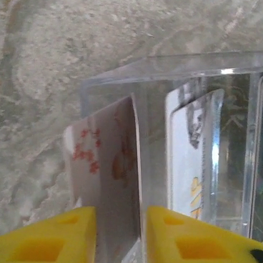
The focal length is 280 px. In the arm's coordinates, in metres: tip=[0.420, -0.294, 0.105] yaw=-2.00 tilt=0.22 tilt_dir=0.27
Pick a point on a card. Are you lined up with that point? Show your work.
Card: pixel (102, 159)
Spot straight below the gripper: (128, 187)
Error right in the picture ≈ -0.008 m
Error up in the picture ≈ 0.016 m
Picture right, in the arm's axes = (cos(yaw), sin(yaw)) = (cos(-2.00), sin(-2.00)) = (-0.416, -0.909)
Picture up, in the arm's axes = (-sin(yaw), cos(yaw)) = (0.909, -0.416)
Move = error right × picture right + error up × picture up = -0.008 × (-0.416, -0.909) + 0.016 × (0.909, -0.416) = (0.018, 0.001) m
Target = tip + move = (0.420, -0.294) + (0.018, 0.001) = (0.438, -0.293) m
Length of the move = √(0.018² + 0.001²) = 0.018 m
Lined up (within 0.02 m)? 0.018 < 0.02, so yes
